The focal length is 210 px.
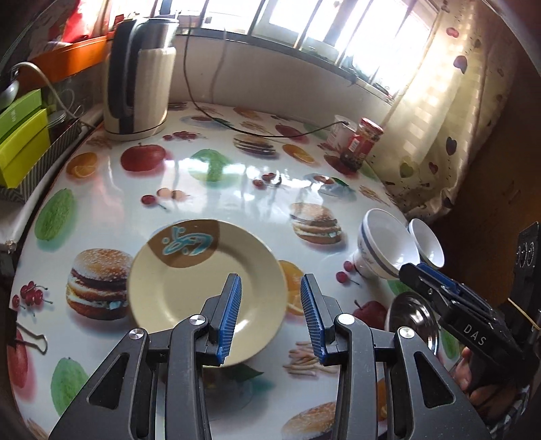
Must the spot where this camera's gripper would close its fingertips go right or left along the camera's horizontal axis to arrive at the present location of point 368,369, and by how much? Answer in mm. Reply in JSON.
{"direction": "right", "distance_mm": 32}

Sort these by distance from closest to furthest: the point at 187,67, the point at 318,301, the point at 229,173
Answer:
the point at 318,301 < the point at 229,173 < the point at 187,67

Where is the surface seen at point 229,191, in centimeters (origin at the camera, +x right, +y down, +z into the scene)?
(-5.9, -5.4, 30.3)

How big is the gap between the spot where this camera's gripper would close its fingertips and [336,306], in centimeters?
5.3

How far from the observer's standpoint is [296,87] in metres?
0.513

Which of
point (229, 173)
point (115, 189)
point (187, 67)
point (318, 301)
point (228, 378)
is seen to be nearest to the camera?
point (318, 301)

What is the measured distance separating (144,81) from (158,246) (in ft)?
0.933

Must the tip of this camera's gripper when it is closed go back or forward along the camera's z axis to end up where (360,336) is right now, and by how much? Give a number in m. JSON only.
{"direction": "back", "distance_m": 0.066}

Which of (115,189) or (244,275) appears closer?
(244,275)

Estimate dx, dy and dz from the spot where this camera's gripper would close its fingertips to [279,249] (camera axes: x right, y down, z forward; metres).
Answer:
(0.014, -0.006, 0.137)

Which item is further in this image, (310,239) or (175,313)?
(310,239)

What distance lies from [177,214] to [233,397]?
0.221 m

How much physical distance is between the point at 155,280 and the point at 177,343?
12.8 cm

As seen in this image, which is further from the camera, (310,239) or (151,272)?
(310,239)

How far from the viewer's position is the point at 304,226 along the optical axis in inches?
12.15

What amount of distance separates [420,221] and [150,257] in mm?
456

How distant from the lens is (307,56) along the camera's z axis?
438 millimetres

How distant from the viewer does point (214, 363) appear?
6.4cm

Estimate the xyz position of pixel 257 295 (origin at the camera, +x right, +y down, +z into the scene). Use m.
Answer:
(-0.011, 0.065, 0.192)

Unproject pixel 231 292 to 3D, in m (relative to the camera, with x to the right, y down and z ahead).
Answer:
(-0.019, 0.033, 0.099)

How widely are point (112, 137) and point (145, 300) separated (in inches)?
13.15

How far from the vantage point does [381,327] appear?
0.782ft

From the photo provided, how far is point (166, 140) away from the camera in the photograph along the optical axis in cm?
33.4

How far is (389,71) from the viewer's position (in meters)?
0.488

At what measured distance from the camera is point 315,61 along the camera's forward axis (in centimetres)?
45.0

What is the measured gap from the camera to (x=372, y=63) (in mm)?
475

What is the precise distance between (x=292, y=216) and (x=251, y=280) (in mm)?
143
